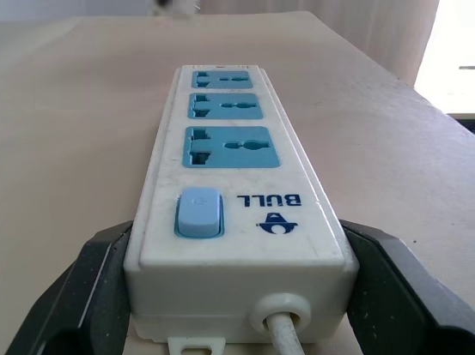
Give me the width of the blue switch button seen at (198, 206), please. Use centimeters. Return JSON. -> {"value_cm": 1.2}
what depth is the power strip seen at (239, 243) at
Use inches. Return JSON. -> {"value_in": 3.4}
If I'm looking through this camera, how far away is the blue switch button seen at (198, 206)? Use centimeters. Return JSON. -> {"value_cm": 9.3}
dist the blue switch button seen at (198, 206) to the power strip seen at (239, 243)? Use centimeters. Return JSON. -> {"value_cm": 1.6}
